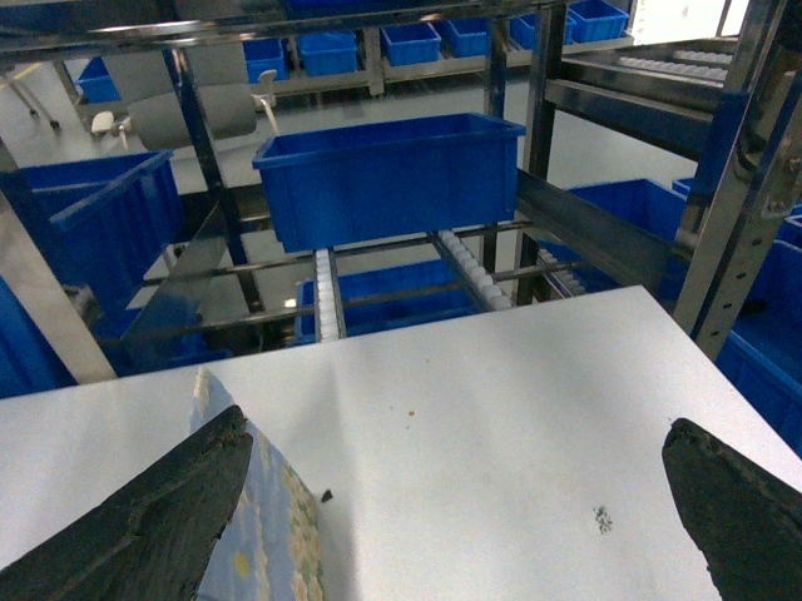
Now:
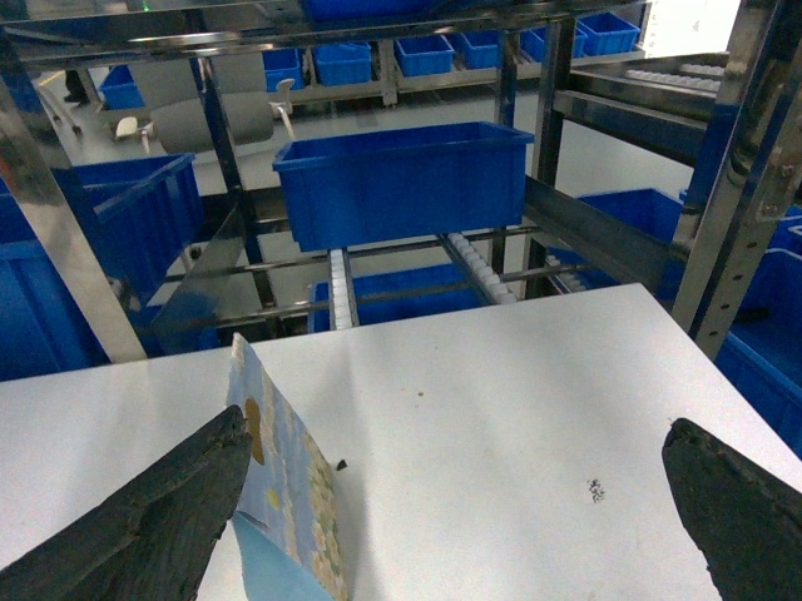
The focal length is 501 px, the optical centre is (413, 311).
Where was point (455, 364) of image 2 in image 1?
[448, 379]
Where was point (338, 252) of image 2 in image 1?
[324, 252]
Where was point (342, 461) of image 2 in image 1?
[328, 491]
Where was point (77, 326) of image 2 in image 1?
[40, 342]
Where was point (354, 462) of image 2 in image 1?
[340, 493]
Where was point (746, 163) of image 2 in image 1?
[750, 156]
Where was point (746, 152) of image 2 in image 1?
[750, 144]
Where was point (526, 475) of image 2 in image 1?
[527, 503]
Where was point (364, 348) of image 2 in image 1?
[349, 363]
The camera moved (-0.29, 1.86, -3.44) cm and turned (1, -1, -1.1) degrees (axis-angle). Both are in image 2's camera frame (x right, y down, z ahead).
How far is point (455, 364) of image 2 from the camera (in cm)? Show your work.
Same point in image 1: (448, 379)
Lens distortion: small
Without the rotation = (448, 379) rotated by (-1, 1, 1.1) degrees = (455, 389)
Disparity in y = 389 - 364 = 25 px
Pixels from centre = 389 - 311 = 78 px
Depth = (focal length · move down - pixels from centre · move ahead) / disparity = (501 · 1.86 - 78 · (-3.44)) / 25 = (931.86 - (-268.32)) / 25 = 1200.18 / 25 = 48.0 cm
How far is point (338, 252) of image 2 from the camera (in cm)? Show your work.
Same point in image 1: (324, 252)
Lens distortion: small
Without the rotation = (324, 252) rotated by (-1, 1, 1.1) degrees = (334, 259)
Disparity in y = 259 - 252 = 7 px, too small to triangulate
Depth ≈ 92.6 cm
